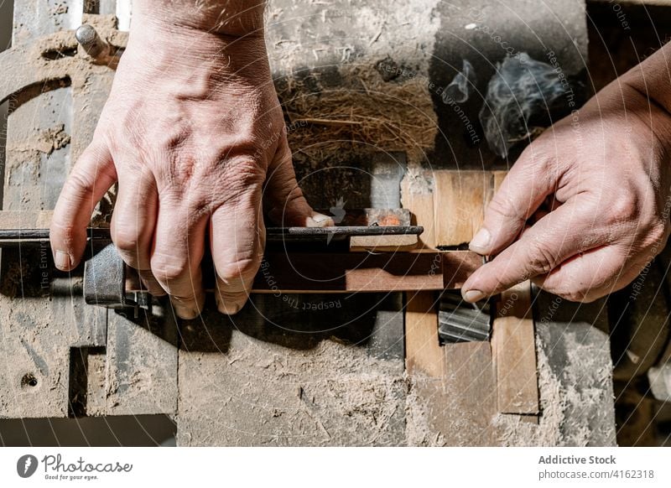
Say how far the wood plank near (x=365, y=271) is from the light colored wood piece near (x=515, y=351). Use mm.

The actual distance between the wood plank near (x=365, y=271) and the light colored wood piece near (x=515, y=351) is close to 107 millimetres.

In this image, is the light colored wood piece near (x=515, y=351) narrower than 60 millimetres?

Yes.

What's the minimum gripper opening that fits around the wood plank near (x=365, y=271)? Use mm.

The wood plank near (x=365, y=271) is approximately 21 millimetres in width.

what is distance of the wood plank near (x=365, y=271) to the camera
Use mm.

From the viewpoint of this photo, the wood plank near (x=365, y=271) is 346 millimetres away.

